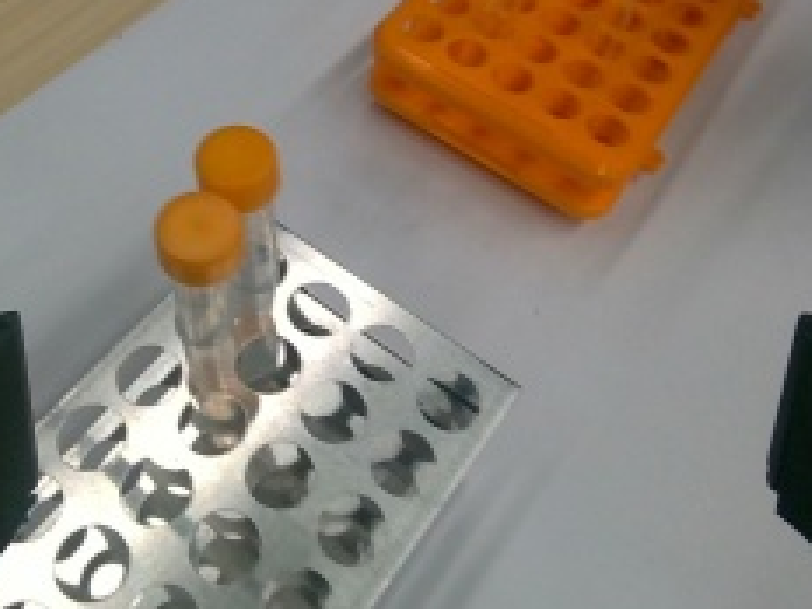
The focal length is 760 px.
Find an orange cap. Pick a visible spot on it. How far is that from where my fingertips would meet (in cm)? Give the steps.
Where the fingertips would meet: pixel (397, 337), depth ≈ 11.4 cm
Orange cap: pixel (236, 166), depth ≈ 18.7 cm
Forward = object depth − fingertip depth = 18.7 − 11.4 = 7.3 cm
Right of the fingertips ≈ -3.3 cm
Down from the fingertips ≈ -3.7 cm
Straight-line distance = √(forward² + right² + down²) = √(7.3² + (-3.3)² + (-3.7)²) = 8.8 cm
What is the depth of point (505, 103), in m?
0.31
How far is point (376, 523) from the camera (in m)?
0.20
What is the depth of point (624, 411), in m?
0.30
